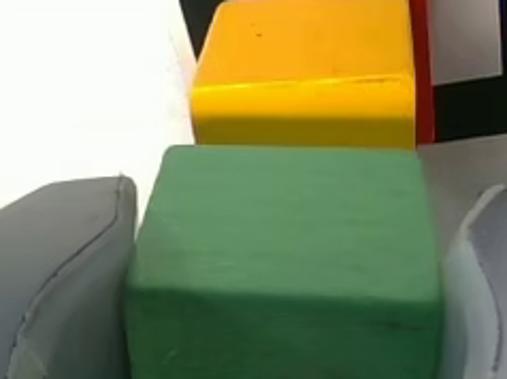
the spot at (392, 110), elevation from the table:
90 millimetres
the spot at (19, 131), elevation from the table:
0 millimetres
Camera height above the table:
214 millimetres
